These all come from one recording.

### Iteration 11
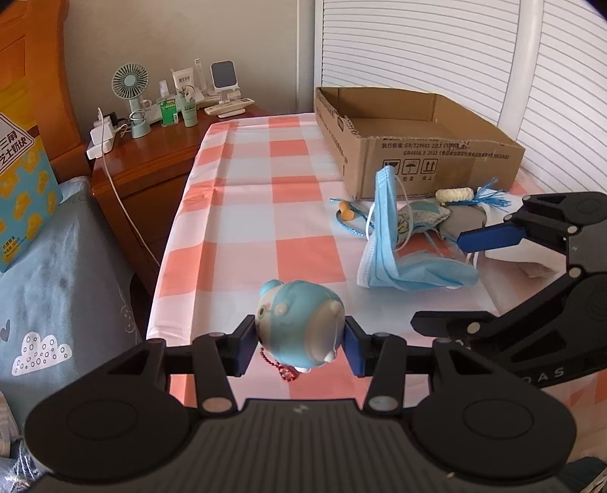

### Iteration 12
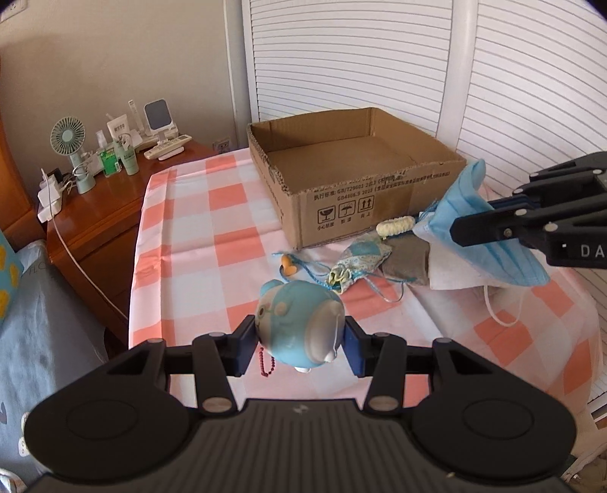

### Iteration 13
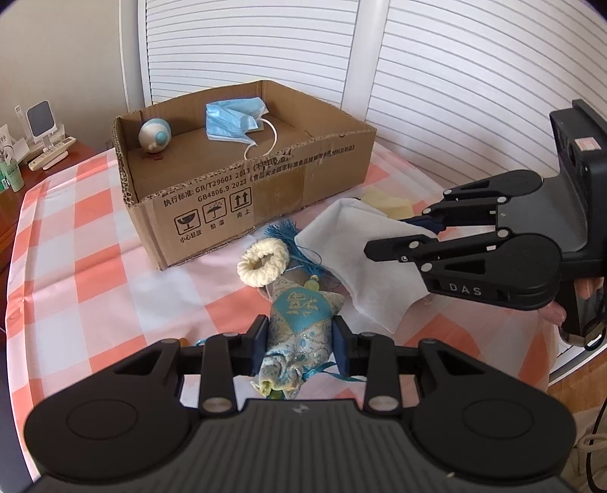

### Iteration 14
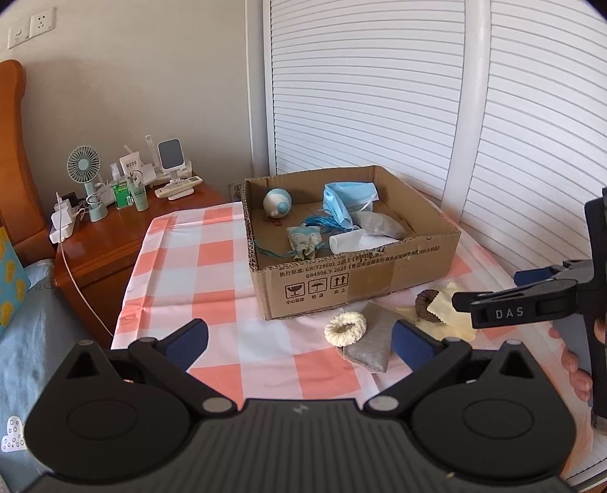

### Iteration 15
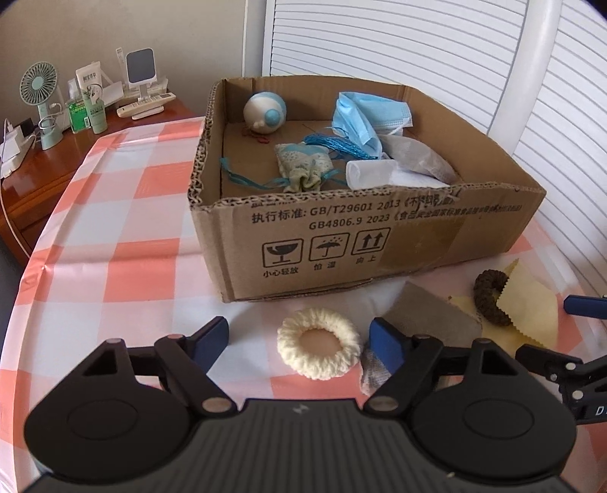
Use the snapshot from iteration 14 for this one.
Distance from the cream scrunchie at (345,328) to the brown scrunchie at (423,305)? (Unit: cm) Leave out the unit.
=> 9.9
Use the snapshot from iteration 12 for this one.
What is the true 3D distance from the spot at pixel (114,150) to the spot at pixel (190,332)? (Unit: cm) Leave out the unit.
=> 61.3
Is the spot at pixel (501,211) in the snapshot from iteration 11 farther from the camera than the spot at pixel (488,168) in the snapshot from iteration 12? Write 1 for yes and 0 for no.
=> 0
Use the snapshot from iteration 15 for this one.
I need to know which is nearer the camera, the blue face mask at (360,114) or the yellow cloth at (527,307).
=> yellow cloth
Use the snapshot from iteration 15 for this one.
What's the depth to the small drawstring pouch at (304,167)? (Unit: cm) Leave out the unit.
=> 20.4
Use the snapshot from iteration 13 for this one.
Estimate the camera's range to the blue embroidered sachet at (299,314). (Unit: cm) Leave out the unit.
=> 14.1
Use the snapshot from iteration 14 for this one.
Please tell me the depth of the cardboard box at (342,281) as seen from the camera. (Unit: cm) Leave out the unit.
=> 29.8
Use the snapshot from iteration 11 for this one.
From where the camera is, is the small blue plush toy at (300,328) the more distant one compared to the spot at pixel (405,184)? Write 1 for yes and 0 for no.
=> 0
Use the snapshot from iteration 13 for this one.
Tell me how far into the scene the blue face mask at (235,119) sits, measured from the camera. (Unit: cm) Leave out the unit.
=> 29.2
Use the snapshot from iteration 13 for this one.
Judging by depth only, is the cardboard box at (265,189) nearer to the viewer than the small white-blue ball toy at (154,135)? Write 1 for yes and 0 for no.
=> 1
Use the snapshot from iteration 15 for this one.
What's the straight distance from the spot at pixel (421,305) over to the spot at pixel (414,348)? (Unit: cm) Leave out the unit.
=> 7.4
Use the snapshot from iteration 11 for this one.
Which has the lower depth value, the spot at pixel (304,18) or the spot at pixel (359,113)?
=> spot at pixel (359,113)
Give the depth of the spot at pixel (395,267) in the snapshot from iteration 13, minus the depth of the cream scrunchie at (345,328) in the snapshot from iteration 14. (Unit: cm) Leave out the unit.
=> -7.4
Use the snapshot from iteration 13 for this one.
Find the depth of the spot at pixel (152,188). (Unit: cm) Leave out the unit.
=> 27.8
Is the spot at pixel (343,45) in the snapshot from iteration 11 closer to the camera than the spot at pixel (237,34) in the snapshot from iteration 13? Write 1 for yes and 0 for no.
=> 0
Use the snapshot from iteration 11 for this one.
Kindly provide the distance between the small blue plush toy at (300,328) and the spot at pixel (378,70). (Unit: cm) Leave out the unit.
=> 85.5
